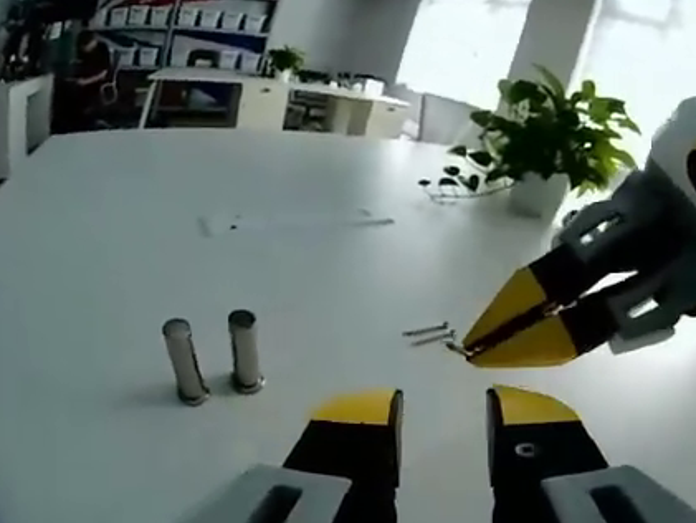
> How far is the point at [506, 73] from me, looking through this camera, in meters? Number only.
2.64
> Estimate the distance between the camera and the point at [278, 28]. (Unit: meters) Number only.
4.25
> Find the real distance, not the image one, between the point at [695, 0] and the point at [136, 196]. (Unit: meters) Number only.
3.21
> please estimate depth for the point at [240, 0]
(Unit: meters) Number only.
3.79
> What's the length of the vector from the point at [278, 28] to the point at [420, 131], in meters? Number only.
4.09
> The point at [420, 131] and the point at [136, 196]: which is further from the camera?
point at [420, 131]
